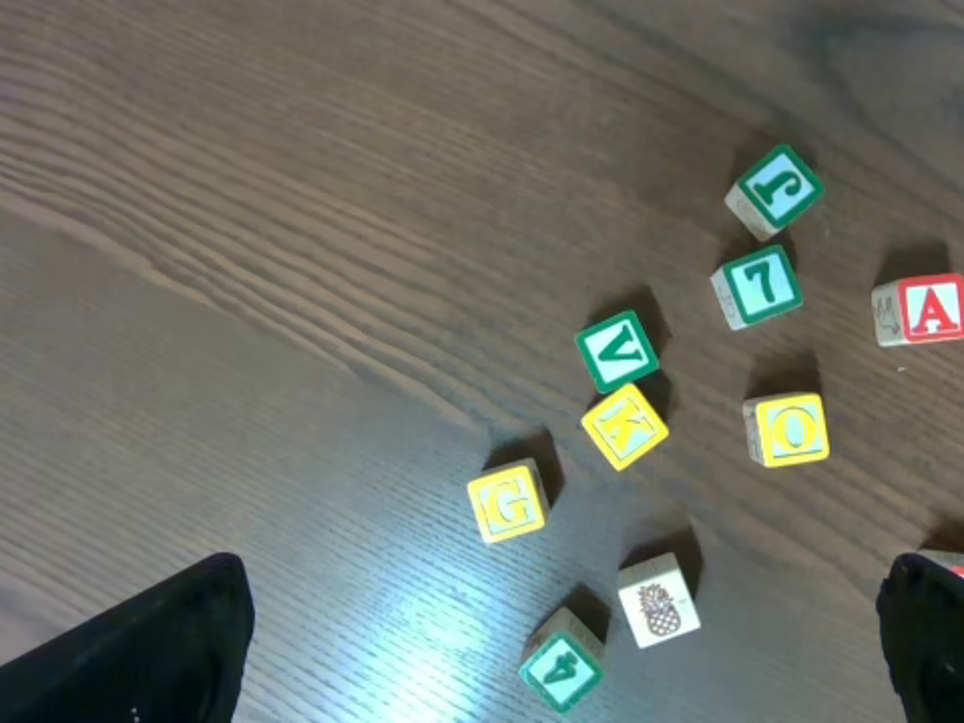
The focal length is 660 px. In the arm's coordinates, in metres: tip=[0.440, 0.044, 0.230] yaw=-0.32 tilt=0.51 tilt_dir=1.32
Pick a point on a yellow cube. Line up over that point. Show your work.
Yellow cube: at (623, 424)
Going straight down, the gripper lands at: (575, 452)
Offset right in the picture ~ 0.022 m
Offset up in the picture ~ 0.016 m
Picture right, in the arm's axes = (cos(yaw), sin(yaw)) = (cos(-0.32), sin(-0.32)) = (0.949, -0.315)
Picture up, in the arm's axes = (-sin(yaw), cos(yaw)) = (0.315, 0.949)
Move = offset right * picture right + offset up * picture up = 0.022 * (0.949, -0.315) + 0.016 * (0.315, 0.949) = (0.026, 0.008) m
New position = tip + move = (0.440, 0.044) + (0.026, 0.008) = (0.466, 0.052) m
Distance to move = sqrt(0.026**2 + 0.008**2) = 0.027 m
Already lined up (within 0.02 m)? 0.027 >= 0.02, so no
